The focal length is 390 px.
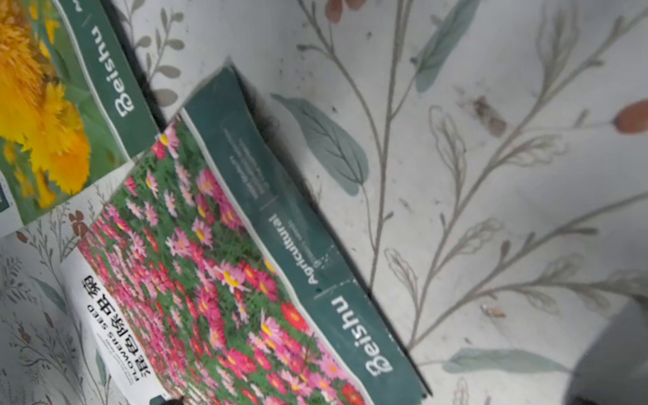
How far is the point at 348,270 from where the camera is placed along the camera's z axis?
120 mm

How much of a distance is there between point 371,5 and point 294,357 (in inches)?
4.42

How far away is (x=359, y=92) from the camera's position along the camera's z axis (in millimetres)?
101

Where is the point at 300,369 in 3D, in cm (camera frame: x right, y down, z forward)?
(-0.7, 5.7, 14.7)

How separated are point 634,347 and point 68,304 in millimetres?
260

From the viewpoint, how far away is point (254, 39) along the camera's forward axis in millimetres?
115

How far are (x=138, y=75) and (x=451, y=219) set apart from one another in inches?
4.62

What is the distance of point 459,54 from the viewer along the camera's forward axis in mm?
84

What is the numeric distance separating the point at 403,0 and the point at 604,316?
0.083 m

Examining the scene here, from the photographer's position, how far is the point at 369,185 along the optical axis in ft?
0.354

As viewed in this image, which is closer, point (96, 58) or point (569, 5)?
point (569, 5)

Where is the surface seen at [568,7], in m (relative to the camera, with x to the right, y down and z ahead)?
(0.048, -0.036, 0.070)

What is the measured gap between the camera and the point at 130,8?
0.139 meters

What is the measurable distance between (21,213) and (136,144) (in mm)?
117

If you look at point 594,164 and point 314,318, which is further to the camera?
point 314,318

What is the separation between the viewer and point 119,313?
0.207 m

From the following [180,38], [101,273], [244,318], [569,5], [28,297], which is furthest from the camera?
[28,297]

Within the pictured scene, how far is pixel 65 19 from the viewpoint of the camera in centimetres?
15.9

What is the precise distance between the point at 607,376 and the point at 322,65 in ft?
0.335

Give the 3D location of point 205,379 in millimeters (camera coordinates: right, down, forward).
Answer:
(-50, 72, 182)

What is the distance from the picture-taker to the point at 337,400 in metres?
0.141

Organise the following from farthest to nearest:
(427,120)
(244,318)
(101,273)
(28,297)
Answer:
(28,297)
(101,273)
(244,318)
(427,120)

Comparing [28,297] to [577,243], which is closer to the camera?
[577,243]
